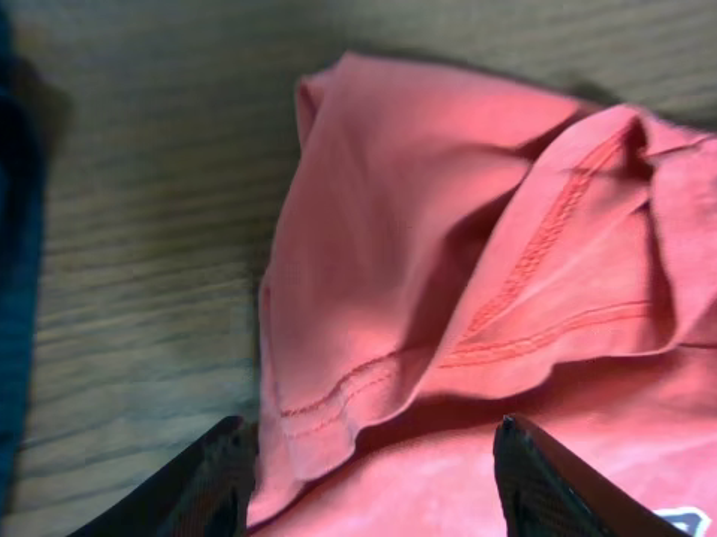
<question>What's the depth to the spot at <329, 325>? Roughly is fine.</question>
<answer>135 millimeters.</answer>
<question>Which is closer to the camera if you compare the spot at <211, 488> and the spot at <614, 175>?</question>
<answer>The spot at <211, 488>, I think.</answer>
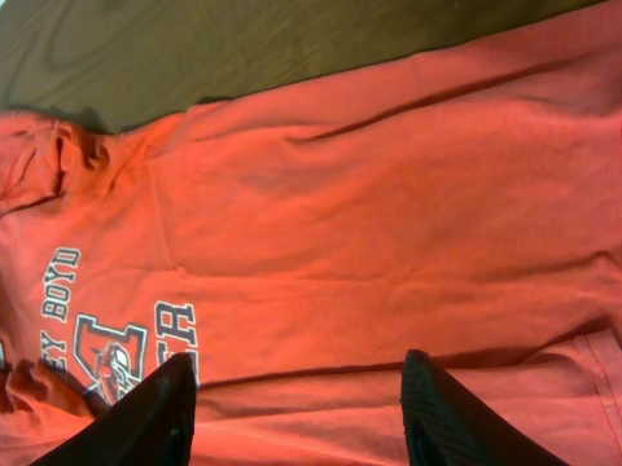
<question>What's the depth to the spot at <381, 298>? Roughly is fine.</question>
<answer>286 millimeters.</answer>
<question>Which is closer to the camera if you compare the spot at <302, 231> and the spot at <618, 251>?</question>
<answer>The spot at <618, 251>, I think.</answer>
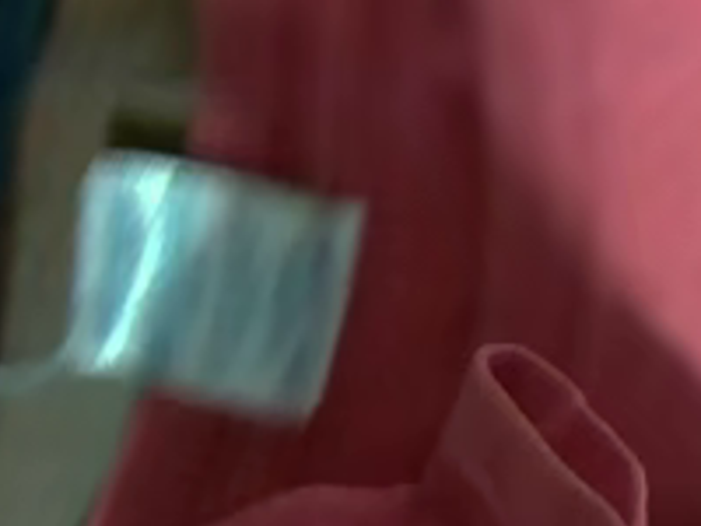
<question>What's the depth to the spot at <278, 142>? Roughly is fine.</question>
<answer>167 millimeters.</answer>
